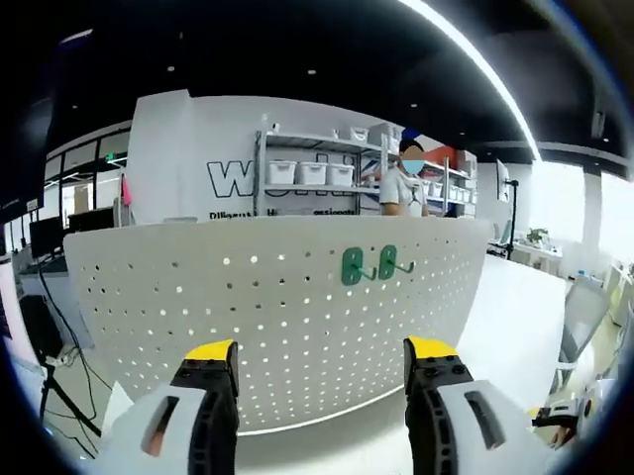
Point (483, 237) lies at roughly 346 millimetres from the camera.
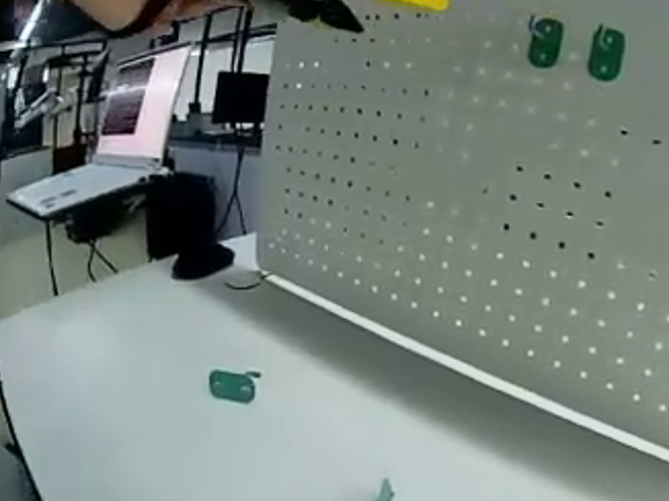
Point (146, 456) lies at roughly 284 millimetres from the camera.
